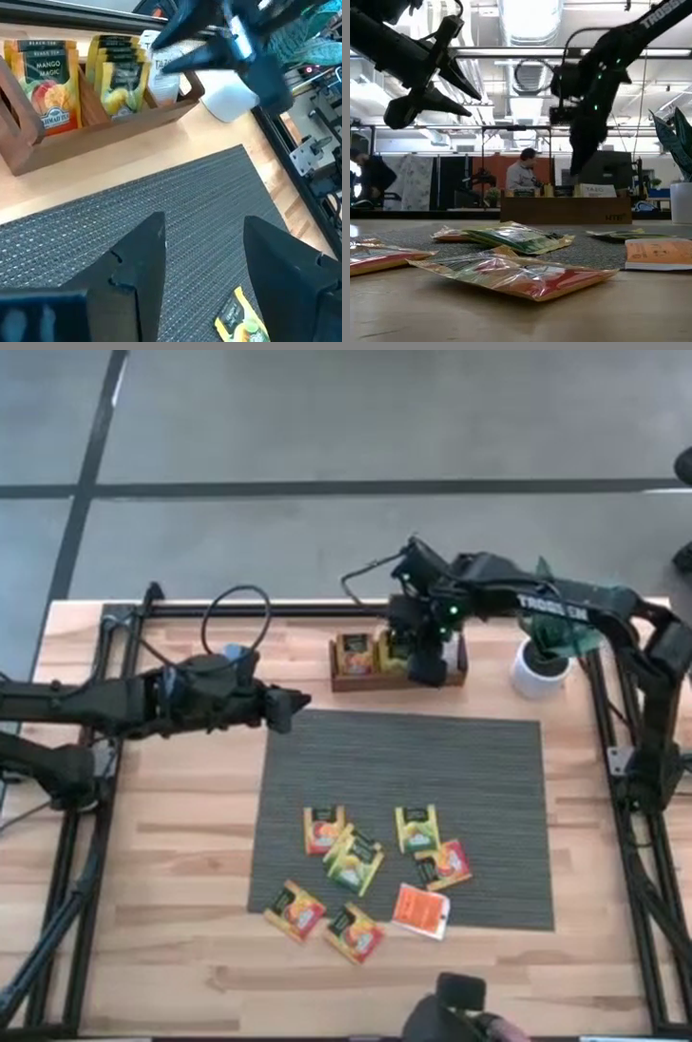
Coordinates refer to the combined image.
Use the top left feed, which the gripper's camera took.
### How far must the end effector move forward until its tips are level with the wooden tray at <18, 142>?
131 millimetres

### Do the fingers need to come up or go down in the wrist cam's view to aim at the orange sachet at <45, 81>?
Up

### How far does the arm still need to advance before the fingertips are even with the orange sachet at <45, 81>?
170 millimetres

